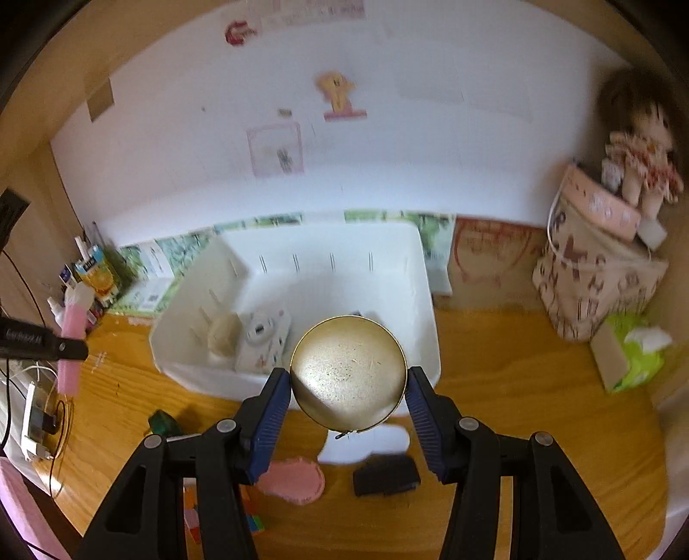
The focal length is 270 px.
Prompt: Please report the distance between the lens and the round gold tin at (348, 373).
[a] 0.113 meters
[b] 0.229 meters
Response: a

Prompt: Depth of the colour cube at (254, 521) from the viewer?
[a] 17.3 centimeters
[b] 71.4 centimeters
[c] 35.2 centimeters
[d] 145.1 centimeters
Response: a

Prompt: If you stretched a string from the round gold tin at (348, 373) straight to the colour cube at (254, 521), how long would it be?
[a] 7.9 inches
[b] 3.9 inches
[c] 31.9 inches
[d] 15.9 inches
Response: a

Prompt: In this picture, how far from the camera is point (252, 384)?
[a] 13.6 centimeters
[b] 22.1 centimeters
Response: b

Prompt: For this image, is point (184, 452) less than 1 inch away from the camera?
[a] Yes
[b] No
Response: b

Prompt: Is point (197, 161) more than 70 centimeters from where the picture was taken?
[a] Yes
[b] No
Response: b

